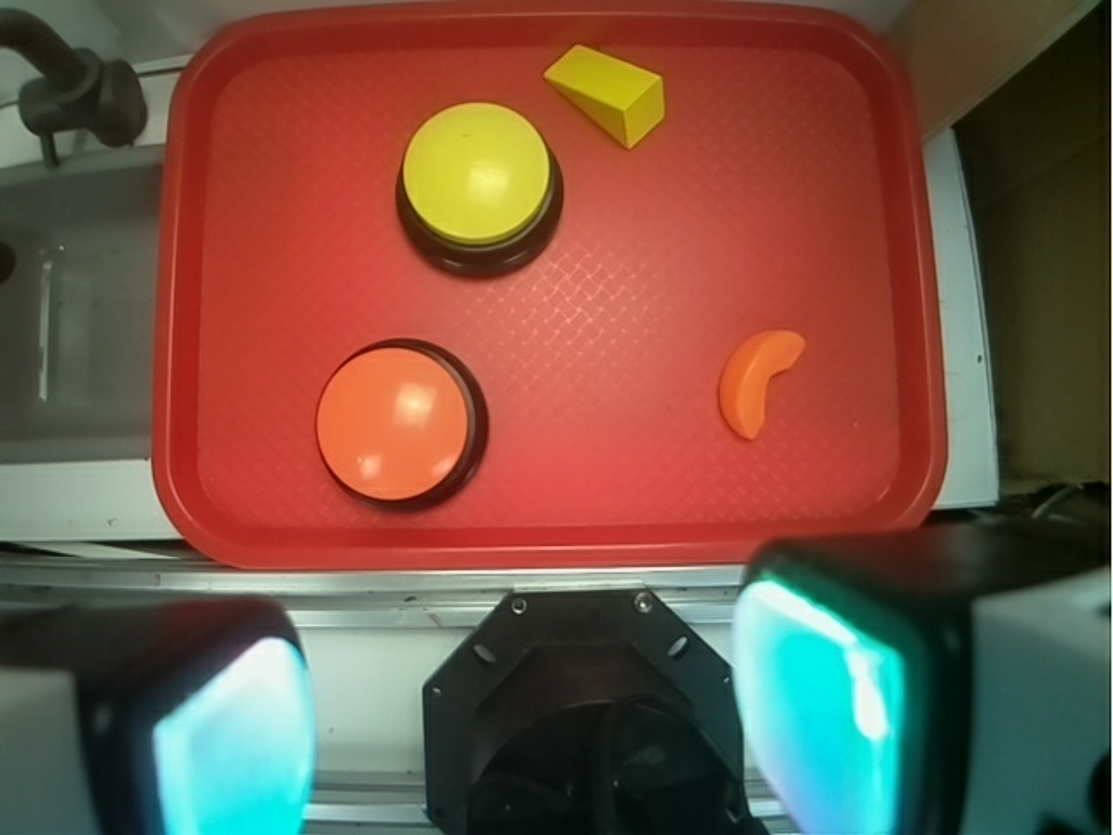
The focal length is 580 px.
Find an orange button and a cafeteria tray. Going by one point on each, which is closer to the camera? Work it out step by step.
Orange button: pixel (395, 421), depth ≈ 26.6 cm
Cafeteria tray: pixel (193, 279), depth ≈ 30.2 cm
Comparison: 26.6 < 30.2
Answer: orange button
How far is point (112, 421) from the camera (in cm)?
30.3
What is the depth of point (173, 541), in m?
0.300
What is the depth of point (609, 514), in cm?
29.5
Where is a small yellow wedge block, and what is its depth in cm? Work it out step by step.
Location: (606, 91)
Edge pixels: (586, 115), (631, 64)
Span in pixels = √((631 - 586)² + (115 - 64)²) = 68 px
Physical span ≈ 3.4 cm
Depth = focal length · physical span / span in pixels = 580 · 3.4 / 68 = 29.0 cm
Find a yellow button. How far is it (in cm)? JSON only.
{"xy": [479, 176], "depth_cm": 27.1}
